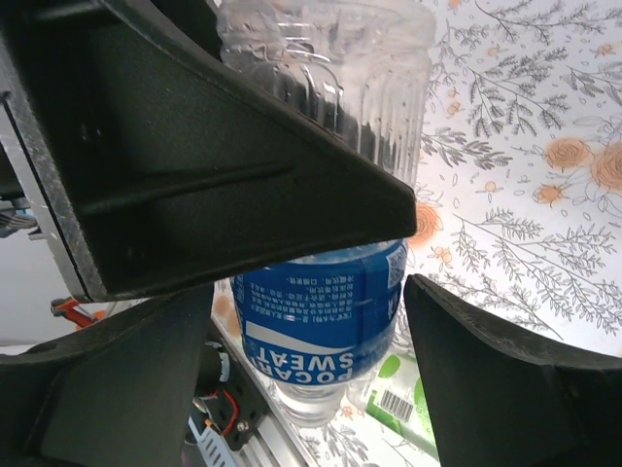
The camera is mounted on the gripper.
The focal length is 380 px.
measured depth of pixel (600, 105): 32.0 cm
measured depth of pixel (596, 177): 30.7 cm
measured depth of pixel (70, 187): 8.0 cm
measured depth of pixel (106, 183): 8.7 cm
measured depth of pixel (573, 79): 33.8 cm
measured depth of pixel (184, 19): 14.4 cm
